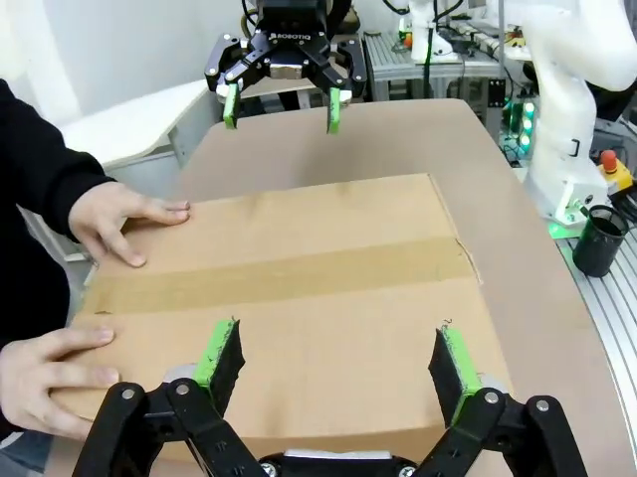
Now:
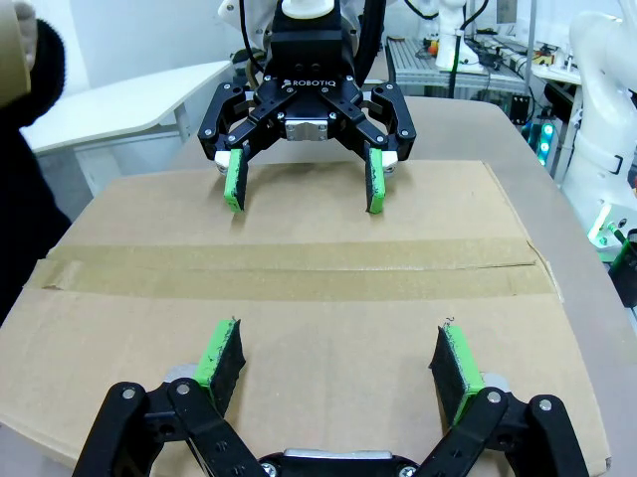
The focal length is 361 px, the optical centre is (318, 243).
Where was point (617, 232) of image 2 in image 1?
[583, 208]
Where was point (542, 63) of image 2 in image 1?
[515, 45]
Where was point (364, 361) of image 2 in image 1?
[330, 334]
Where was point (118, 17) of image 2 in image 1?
[102, 41]
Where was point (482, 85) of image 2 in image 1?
[458, 73]
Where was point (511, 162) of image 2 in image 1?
[473, 157]
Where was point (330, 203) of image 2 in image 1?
[305, 221]
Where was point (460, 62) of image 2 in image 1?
[434, 53]
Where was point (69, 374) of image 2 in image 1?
[126, 367]
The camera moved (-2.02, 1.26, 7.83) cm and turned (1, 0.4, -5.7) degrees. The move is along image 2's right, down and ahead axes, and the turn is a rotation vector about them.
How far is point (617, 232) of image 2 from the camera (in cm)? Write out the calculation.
Match in image 1: (583, 208)
Lens distortion: too large to triangulate
Depth by eye: about 47.3 cm
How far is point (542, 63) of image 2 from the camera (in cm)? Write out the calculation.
Match in image 1: (515, 45)
Lens distortion: too large to triangulate
Depth by eye: about 125.9 cm
